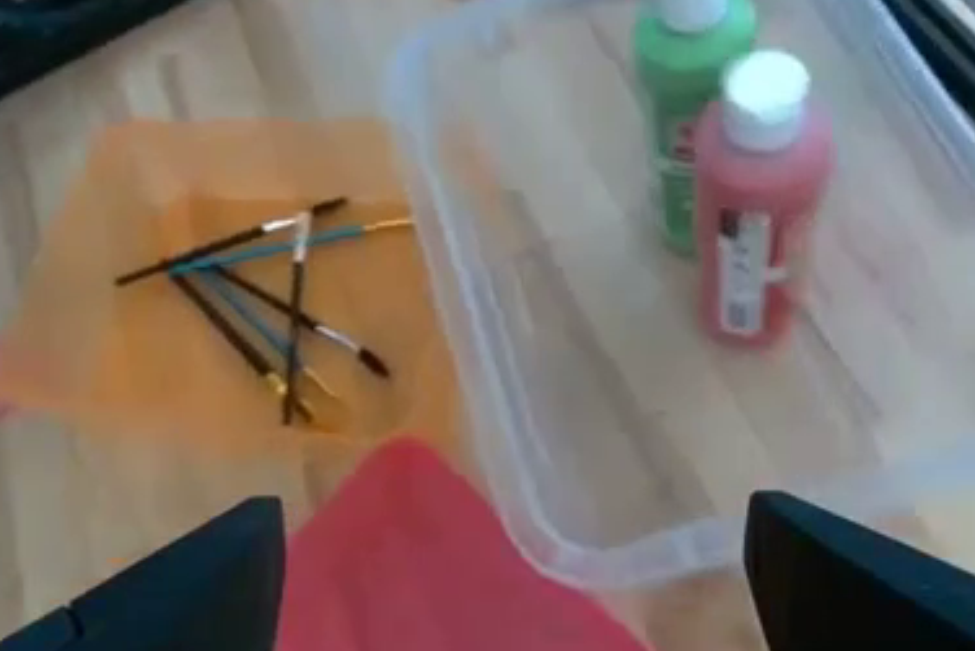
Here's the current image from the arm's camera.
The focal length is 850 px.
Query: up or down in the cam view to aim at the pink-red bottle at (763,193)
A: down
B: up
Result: B
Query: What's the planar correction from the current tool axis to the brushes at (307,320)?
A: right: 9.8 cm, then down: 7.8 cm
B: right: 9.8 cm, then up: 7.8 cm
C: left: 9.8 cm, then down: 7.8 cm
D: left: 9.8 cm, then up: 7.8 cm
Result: C
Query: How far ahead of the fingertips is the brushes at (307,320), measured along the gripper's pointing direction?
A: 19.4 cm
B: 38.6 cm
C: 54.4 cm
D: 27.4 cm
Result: B
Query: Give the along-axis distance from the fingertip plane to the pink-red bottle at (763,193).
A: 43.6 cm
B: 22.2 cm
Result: B
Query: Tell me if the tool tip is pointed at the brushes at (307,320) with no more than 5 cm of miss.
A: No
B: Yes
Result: A
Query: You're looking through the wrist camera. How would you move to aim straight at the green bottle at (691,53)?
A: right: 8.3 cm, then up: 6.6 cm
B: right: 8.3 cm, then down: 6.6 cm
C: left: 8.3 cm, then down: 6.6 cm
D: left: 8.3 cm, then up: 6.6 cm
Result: A
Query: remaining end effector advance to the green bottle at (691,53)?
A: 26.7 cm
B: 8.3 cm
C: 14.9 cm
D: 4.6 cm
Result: A
